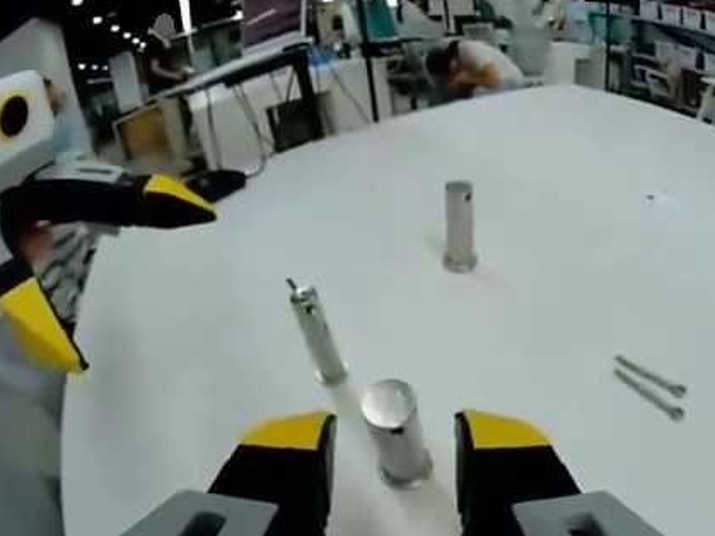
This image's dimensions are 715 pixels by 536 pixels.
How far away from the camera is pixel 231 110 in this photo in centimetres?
175.5

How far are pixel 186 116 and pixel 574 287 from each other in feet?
12.217

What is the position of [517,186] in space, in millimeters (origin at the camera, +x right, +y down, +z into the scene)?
(171, -86, 354)

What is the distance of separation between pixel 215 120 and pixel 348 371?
1.934 meters

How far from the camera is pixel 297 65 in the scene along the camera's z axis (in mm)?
761

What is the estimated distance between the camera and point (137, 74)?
3.906 metres

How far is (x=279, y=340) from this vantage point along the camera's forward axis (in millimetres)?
237

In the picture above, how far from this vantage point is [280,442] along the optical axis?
9.1 centimetres

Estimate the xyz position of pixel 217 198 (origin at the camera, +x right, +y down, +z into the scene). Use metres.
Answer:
(-0.191, -0.092, 0.461)

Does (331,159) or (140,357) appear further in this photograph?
(331,159)

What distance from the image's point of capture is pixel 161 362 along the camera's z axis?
0.772 ft

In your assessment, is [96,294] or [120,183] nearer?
[120,183]

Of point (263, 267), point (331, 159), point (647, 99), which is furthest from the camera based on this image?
point (647, 99)

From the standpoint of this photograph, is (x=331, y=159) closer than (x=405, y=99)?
Yes

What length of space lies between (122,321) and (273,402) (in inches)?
7.53

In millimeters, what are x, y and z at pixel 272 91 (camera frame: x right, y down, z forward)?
(-479, -952, 1768)

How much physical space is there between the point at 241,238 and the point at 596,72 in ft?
13.137

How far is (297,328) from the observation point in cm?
24.3

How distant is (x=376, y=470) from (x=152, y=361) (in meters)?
0.185

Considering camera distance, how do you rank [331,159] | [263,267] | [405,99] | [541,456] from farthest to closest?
[405,99]
[331,159]
[263,267]
[541,456]

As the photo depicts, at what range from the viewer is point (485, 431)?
0.289 feet

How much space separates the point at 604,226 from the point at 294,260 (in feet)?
0.923

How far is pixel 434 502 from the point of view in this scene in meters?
0.135
